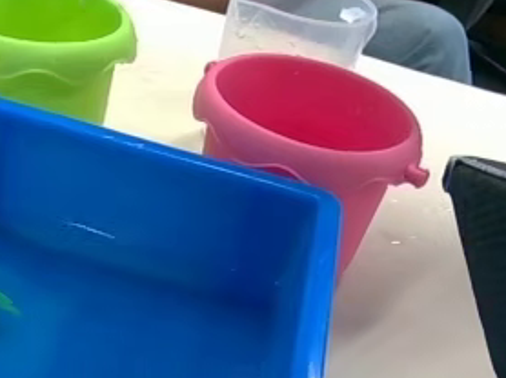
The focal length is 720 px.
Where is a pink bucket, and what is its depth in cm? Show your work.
Location: (308, 120)
Edge pixels: (229, 60), (381, 196)
Apparent size = sqrt((381 - 229)**2 + (196 - 60)**2) = 204 px
Real size ~ 10.6 cm
Depth = focal length * real size / apparent size = 720 * 10.6 / 204 = 37.4 cm
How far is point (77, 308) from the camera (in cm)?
32.0
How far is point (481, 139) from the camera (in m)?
0.55
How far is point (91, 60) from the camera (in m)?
0.36
